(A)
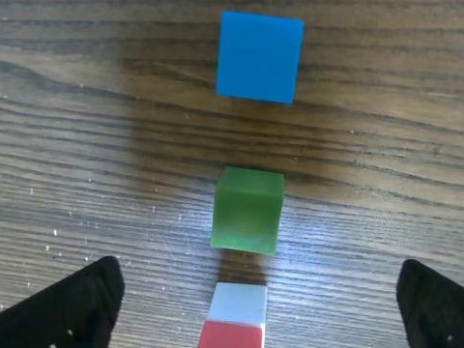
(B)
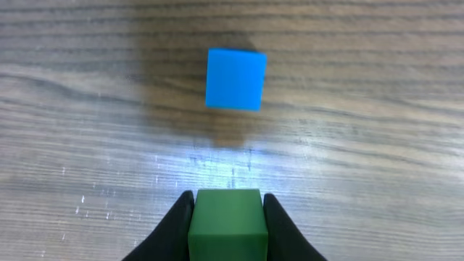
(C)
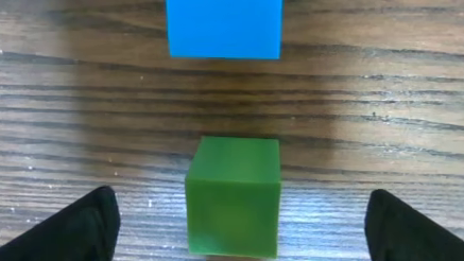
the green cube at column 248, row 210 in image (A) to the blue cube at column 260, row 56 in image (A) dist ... 2 inches
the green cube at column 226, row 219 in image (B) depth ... 3 inches
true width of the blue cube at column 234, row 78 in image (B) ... 1 inch
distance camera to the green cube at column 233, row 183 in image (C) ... 4 inches
